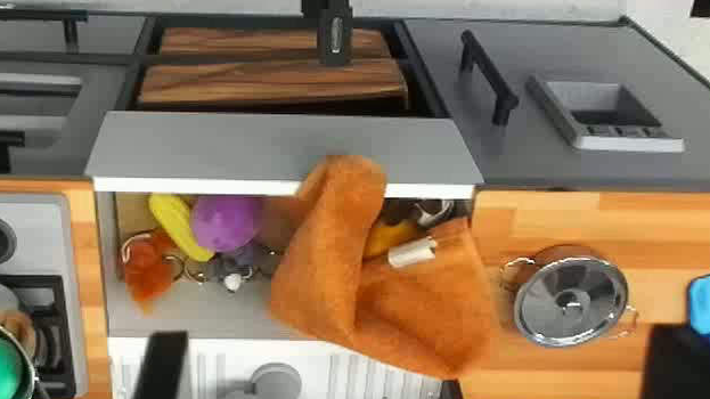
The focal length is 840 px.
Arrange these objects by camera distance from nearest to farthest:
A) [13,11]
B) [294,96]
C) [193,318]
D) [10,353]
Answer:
[10,353], [193,318], [294,96], [13,11]

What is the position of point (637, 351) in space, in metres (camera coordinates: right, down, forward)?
(0.267, 0.145, 0.808)

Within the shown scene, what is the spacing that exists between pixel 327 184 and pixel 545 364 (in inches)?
11.30

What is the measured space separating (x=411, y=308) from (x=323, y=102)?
31.0 centimetres

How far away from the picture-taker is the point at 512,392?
824 millimetres

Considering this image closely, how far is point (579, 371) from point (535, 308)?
11.1 cm

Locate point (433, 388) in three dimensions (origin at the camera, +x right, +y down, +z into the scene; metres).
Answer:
(0.078, 0.189, 0.831)

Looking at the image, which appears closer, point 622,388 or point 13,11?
point 622,388

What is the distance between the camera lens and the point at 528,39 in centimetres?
118.4

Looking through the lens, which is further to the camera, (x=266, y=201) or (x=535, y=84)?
(x=535, y=84)

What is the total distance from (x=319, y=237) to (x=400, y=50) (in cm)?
50.6

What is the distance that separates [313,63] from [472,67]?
0.641 ft

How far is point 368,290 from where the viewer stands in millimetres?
779

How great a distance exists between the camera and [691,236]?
75.9 centimetres

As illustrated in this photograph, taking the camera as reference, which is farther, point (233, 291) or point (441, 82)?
point (441, 82)

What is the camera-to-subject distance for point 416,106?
99.0cm

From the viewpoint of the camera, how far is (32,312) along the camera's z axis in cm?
73.3

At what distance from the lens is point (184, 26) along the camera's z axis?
1.209 metres

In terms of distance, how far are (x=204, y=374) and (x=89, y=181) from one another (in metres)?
0.225

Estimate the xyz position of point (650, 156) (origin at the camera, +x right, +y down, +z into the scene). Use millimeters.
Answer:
(279, -39, 830)

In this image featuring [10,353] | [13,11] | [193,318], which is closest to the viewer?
[10,353]

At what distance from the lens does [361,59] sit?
1.098 m

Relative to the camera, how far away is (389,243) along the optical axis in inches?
30.84
